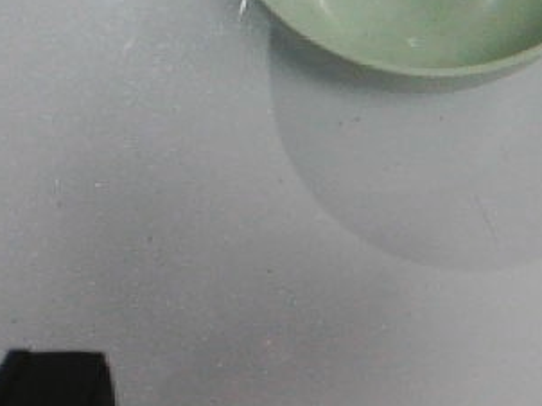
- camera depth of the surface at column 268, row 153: 309 millimeters.
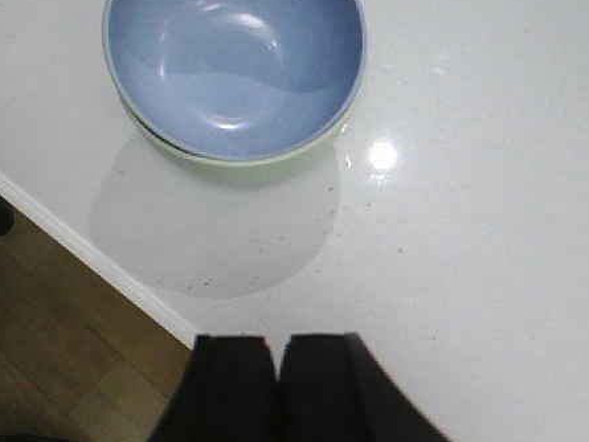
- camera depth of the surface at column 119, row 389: 1134 millimeters.
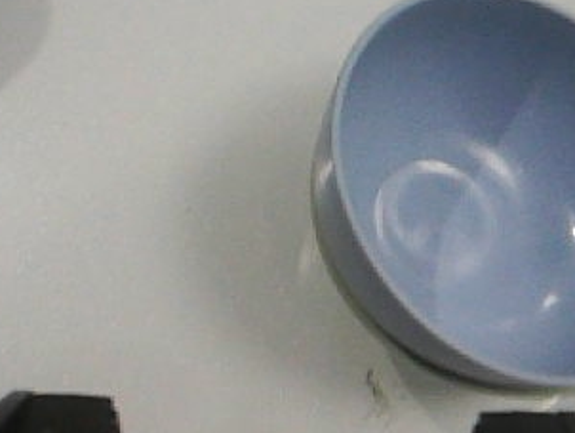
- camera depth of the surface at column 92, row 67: 379 millimeters.
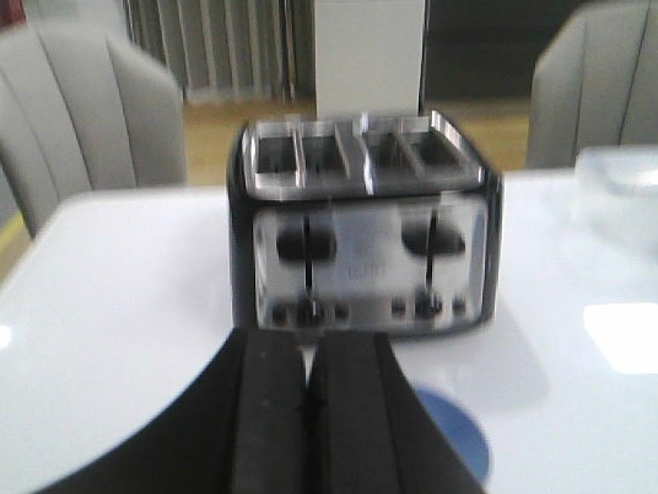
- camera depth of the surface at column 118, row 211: 888 millimeters.
